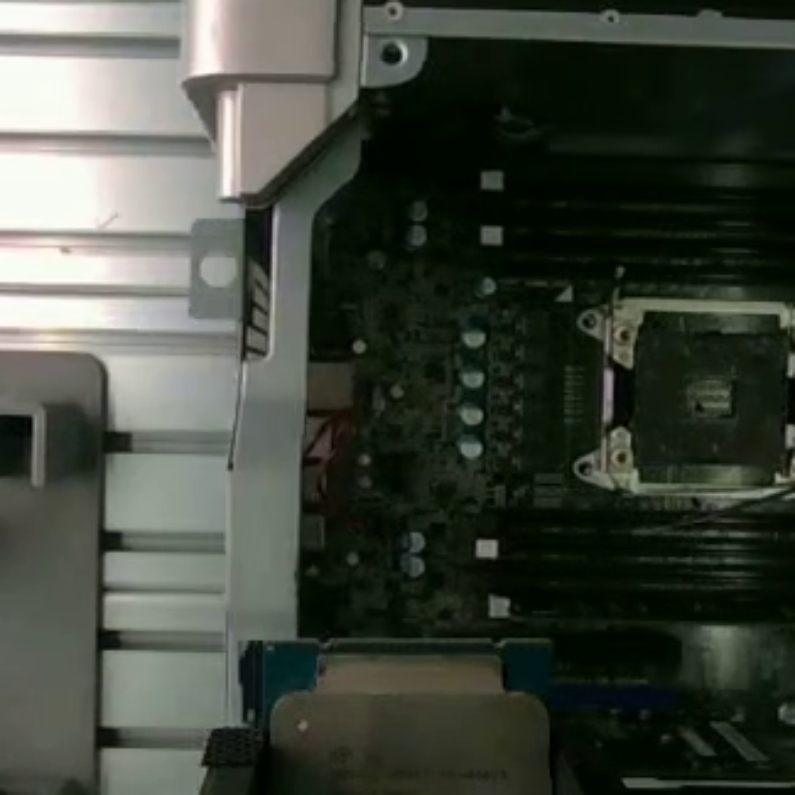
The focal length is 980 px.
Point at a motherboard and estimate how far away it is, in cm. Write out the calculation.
Location: (715, 425)
Edge pixels: (670, 754), (714, 162)
Size in the image = √((714 − 670)² + (754 − 162)²) = 594 px
Real size ≈ 21.5 cm
Distance = focal length × real size / size in the image = 980 × 21.5 / 594 = 35.5 cm
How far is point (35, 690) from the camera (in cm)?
38.5
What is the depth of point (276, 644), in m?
0.16
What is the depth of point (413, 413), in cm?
37.0
